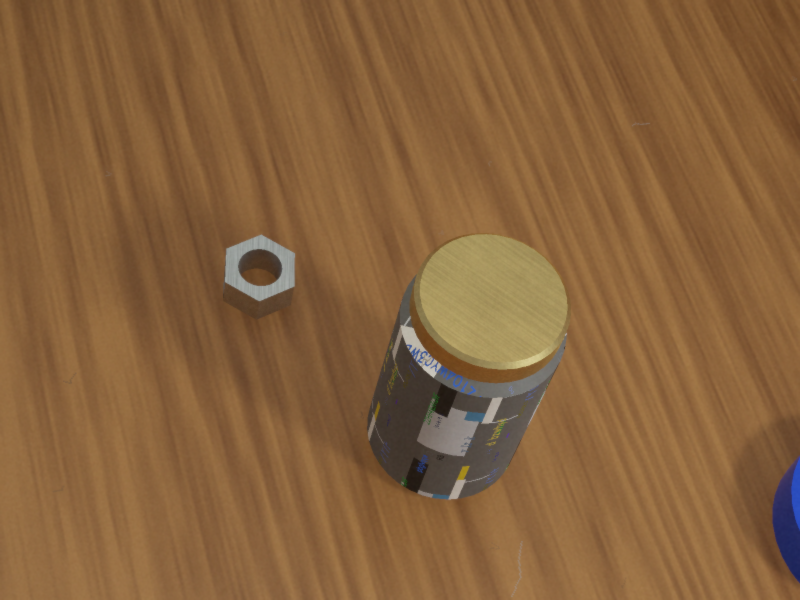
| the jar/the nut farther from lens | the nut |
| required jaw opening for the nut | 0.03 m |
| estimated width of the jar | 0.07 m |
